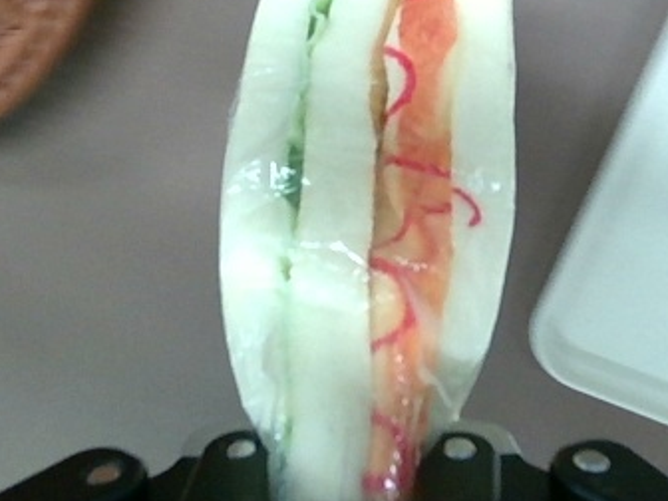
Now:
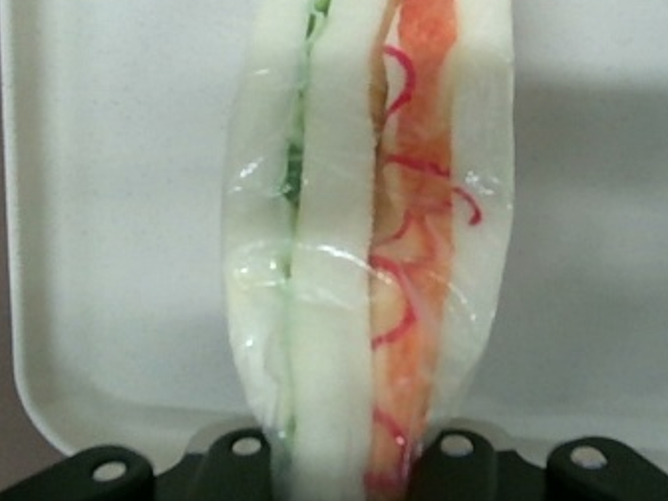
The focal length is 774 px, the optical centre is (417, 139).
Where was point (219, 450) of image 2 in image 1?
on the gripper
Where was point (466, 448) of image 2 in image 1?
on the gripper
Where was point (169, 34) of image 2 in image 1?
out of view
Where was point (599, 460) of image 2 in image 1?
on the gripper
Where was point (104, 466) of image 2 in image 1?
on the gripper
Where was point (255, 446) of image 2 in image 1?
on the gripper
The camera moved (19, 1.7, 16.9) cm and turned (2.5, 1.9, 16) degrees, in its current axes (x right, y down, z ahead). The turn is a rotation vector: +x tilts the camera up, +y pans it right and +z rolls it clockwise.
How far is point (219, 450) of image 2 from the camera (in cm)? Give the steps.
Same point in image 1: it moves with the camera, so can't triangulate
Estimated depth ≈ 11.8 cm
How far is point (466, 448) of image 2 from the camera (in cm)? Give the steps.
Same point in image 1: it moves with the camera, so can't triangulate
Estimated depth ≈ 11.7 cm
